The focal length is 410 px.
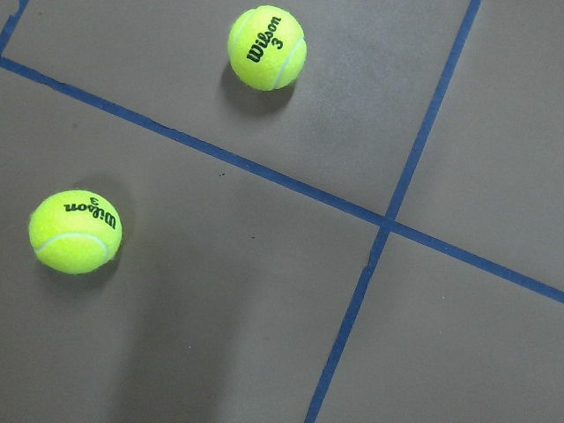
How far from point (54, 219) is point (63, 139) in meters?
0.10

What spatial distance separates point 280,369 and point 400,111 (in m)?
0.26

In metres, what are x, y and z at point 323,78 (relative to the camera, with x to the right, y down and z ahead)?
(0.039, -0.126, 0.390)

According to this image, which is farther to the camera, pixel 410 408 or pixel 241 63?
pixel 410 408

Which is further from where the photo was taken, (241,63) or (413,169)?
(413,169)

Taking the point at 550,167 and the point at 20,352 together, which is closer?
the point at 20,352

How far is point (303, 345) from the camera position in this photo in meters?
0.37

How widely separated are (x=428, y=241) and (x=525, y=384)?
0.513ft

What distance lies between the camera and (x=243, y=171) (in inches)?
14.96

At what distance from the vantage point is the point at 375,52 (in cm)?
39.4

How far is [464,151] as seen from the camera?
0.39m

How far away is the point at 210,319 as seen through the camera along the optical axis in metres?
0.37

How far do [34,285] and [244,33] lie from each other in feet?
0.94

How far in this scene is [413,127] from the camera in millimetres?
388

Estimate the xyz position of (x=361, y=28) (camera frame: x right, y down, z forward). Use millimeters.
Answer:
(76, -176, 396)

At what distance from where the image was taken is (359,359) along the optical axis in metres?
0.37

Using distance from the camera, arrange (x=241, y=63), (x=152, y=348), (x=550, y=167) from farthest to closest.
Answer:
(x=550, y=167) → (x=152, y=348) → (x=241, y=63)

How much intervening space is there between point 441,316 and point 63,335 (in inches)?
13.42

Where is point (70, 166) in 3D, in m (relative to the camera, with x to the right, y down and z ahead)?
(-0.197, -0.041, 0.376)

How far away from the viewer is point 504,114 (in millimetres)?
392

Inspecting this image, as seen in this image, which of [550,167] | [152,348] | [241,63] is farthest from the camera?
[550,167]

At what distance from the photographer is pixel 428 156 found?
386 mm

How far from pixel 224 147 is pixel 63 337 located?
0.731ft
